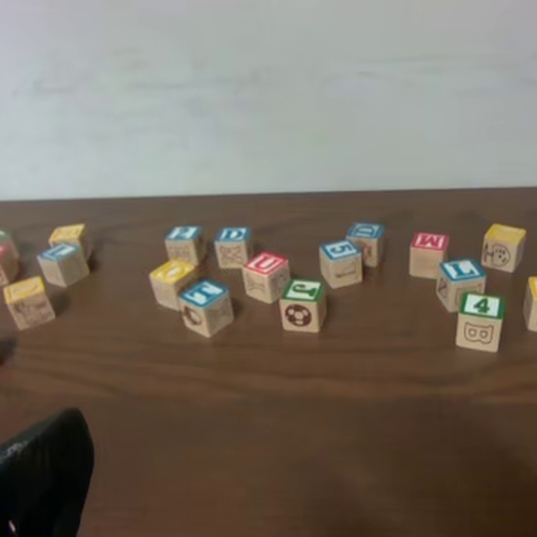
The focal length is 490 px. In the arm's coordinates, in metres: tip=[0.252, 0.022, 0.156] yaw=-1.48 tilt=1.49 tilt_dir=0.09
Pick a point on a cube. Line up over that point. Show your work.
Cube: pixel (484, 306)
Spot straight below the gripper: below the image
Error right in the image ≈ 0.106 m
Error up in the image ≈ 0.223 m
Image right, in the arm's axes = (cos(yaw), sin(yaw)) = (cos(-1.48), sin(-1.48)) = (0.091, -0.996)
Image up, in the arm's axes = (-sin(yaw), cos(yaw)) = (0.996, 0.091)
Move = error right * image right + error up * image up = 0.106 * (0.091, -0.996) + 0.223 * (0.996, 0.091) = (0.232, -0.085) m
New position = tip + move = (0.252, 0.022) + (0.232, -0.085) = (0.484, -0.063) m
Distance to move = sqrt(0.232^2 + (-0.085)^2) = 0.247 m
Lined up already (within 0.02 m)? 0.247 >= 0.02, so no
